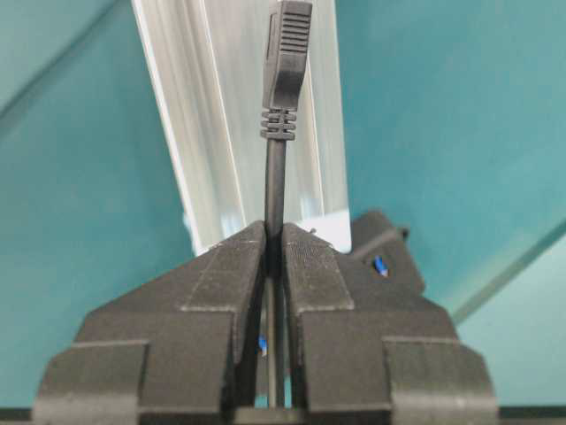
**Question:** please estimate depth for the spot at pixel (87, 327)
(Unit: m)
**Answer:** 0.078 m.

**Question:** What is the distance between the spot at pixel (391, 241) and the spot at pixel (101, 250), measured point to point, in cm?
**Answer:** My estimate is 11.9 cm.

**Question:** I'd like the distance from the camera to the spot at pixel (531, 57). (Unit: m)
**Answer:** Estimated at 0.240 m.

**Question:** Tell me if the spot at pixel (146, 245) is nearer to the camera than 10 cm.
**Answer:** no

